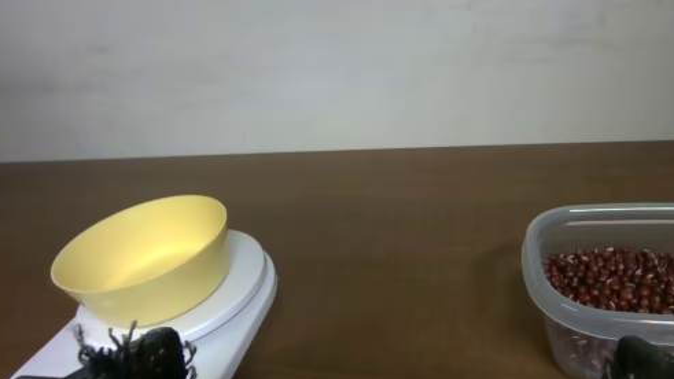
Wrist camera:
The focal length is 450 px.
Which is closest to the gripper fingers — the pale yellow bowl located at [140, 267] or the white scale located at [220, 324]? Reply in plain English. The white scale is nearest.
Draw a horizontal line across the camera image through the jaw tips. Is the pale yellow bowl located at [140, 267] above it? Yes.
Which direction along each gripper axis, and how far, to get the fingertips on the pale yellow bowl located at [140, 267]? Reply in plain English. Go 21.8 cm left, 13.9 cm down and 23.5 cm forward.
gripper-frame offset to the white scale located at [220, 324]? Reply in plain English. The fingertips will meet the white scale located at [220, 324] after a gripper-frame move of 13.0 cm left, 14.7 cm down and 17.6 cm forward.
